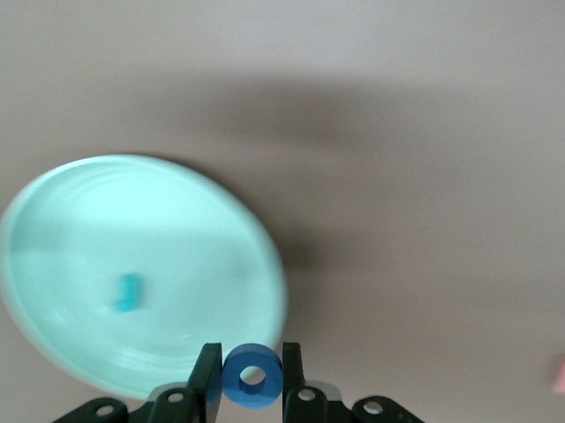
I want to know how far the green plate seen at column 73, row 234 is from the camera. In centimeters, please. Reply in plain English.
From where the picture was taken, the green plate seen at column 73, row 234 is about 27.9 centimeters away.
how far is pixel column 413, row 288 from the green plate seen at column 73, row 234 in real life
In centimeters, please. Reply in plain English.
Measured in 3D, the distance from the green plate seen at column 73, row 234 to pixel column 413, row 288 is 25.1 centimeters.
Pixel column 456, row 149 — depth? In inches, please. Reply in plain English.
From the lens, pixel column 456, row 149 is about 9.5 inches away.
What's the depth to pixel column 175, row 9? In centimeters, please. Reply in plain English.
Pixel column 175, row 9 sits 22.6 centimeters from the camera.
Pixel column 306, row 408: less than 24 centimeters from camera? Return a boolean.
True
